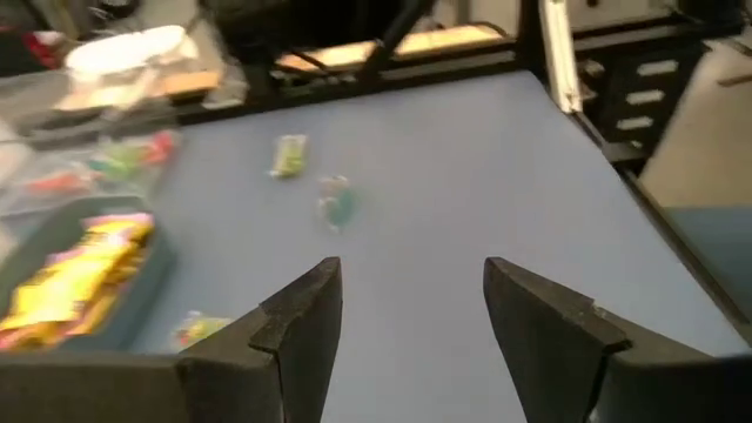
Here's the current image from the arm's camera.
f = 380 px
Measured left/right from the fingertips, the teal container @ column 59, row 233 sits 29.7 centimetres to the left.
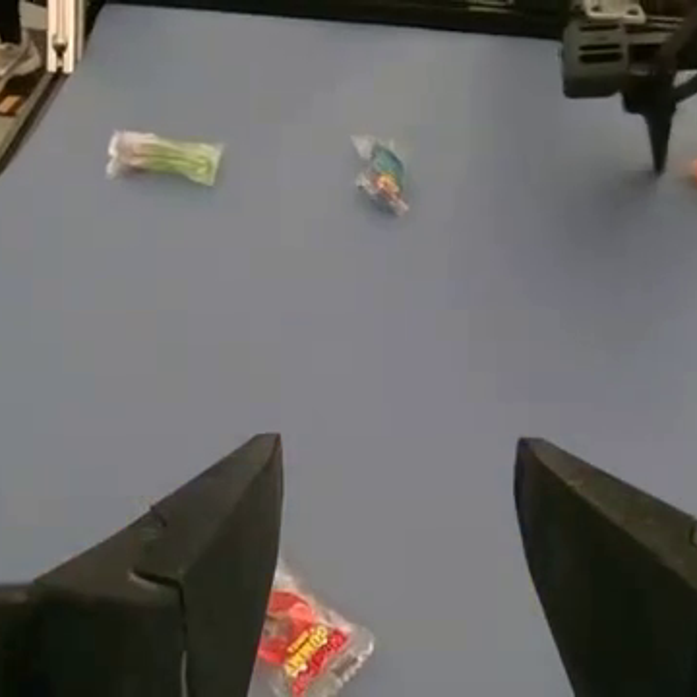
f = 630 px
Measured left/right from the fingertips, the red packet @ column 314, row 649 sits 2.2 centimetres to the left.
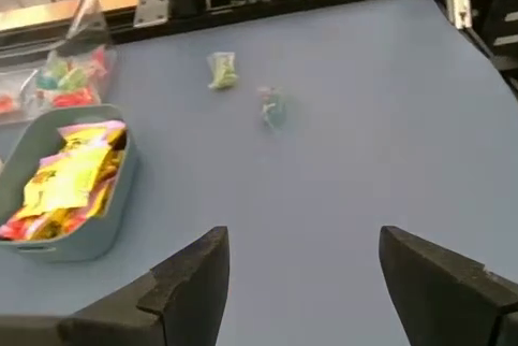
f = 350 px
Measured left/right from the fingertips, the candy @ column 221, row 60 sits 7.9 centimetres to the left.
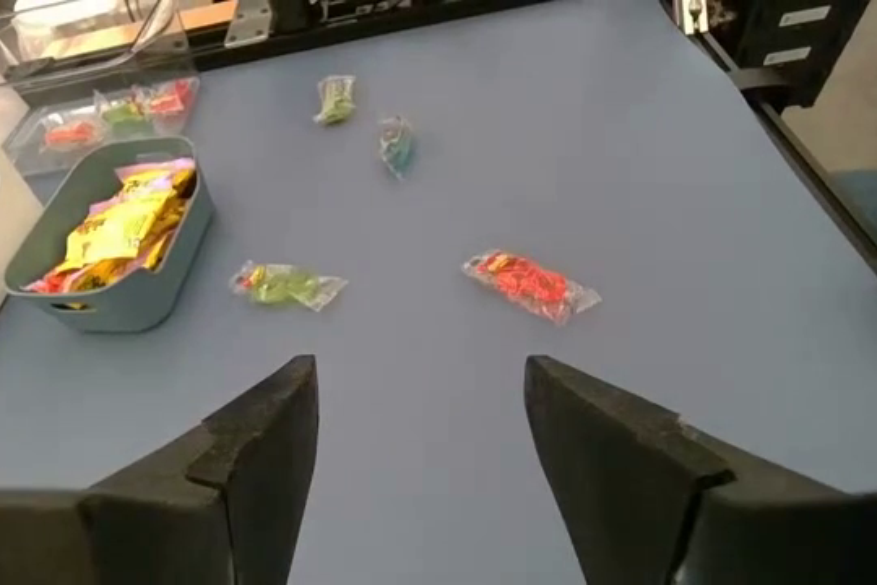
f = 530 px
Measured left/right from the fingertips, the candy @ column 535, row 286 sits 8.8 centimetres to the right.
